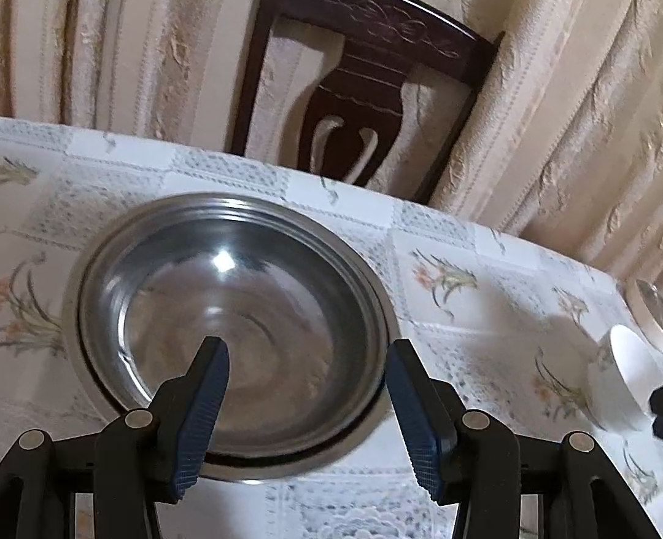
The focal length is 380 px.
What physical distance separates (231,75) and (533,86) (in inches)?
18.32

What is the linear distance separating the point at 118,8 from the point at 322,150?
409mm

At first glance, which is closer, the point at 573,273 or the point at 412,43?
the point at 573,273

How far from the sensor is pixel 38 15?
13.59 inches

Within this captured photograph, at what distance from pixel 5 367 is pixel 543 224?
38.21 inches

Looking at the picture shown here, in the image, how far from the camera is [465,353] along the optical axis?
0.273m

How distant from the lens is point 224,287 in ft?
0.701

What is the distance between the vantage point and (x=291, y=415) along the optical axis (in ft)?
0.592

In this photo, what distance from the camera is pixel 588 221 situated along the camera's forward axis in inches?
28.15

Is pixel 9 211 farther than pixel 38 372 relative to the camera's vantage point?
Yes

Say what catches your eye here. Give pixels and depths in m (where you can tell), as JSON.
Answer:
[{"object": "table", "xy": [476, 317], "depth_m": 0.306}, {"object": "small white bowl", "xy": [624, 378]}, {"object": "steel bowl", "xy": [231, 332]}, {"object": "dark wooden chair", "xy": [360, 77], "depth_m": 0.534}]

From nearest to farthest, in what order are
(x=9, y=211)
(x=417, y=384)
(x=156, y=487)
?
(x=156, y=487)
(x=417, y=384)
(x=9, y=211)

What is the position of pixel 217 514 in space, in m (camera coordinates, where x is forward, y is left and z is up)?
(0.142, 0.050, -0.114)

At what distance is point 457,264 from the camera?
353mm

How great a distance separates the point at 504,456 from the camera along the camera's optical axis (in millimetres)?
66

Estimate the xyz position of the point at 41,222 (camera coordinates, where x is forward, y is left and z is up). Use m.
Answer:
(0.208, 0.204, 0.030)

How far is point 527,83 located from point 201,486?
587mm

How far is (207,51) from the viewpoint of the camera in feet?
1.637
